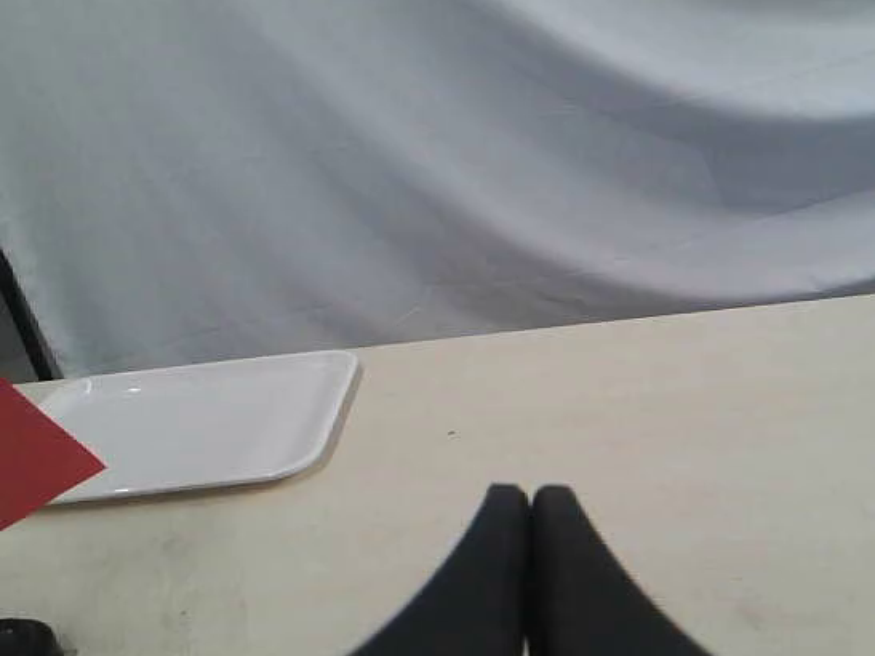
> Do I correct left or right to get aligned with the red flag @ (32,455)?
Confirmed: left.
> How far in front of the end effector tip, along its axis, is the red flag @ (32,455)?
About 22.3 cm along the axis.
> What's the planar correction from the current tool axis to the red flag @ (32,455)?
Move the gripper 21.5 cm left and 9.9 cm down.
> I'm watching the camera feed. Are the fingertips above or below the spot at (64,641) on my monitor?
In the picture, the fingertips are above the spot at (64,641).
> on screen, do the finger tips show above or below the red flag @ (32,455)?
In the image, the finger tips are below the red flag @ (32,455).
